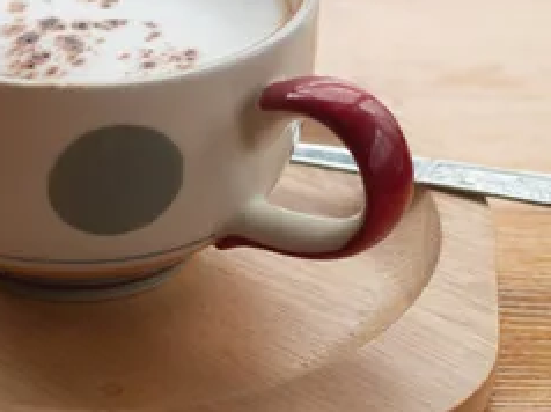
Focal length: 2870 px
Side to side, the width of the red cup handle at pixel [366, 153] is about 35mm.
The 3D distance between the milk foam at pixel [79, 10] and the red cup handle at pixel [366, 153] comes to 82mm.
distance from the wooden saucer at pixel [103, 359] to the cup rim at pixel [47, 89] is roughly 63mm
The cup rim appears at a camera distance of 559mm.
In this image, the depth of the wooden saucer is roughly 586mm.
